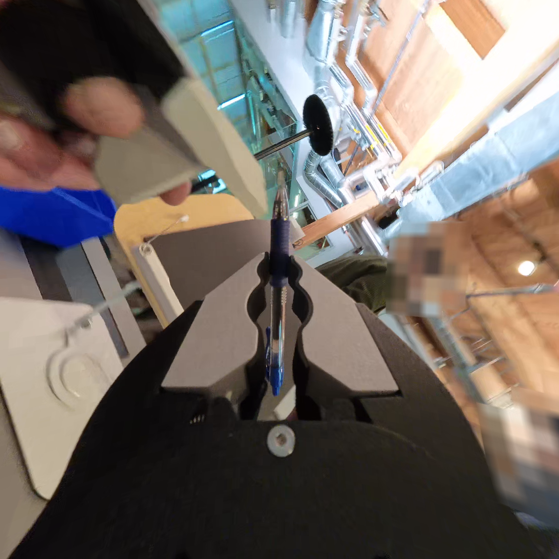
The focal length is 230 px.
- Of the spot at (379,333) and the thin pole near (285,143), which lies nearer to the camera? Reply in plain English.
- I'd say the spot at (379,333).
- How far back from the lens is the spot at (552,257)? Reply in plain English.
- 217.3cm from the camera.
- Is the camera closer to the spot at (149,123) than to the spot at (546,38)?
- yep
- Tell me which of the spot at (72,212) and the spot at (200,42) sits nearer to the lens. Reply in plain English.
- The spot at (72,212), by the look of it.
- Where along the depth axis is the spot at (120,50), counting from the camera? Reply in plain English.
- Around 7.3cm.
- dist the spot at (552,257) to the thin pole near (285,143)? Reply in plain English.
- 264.9cm
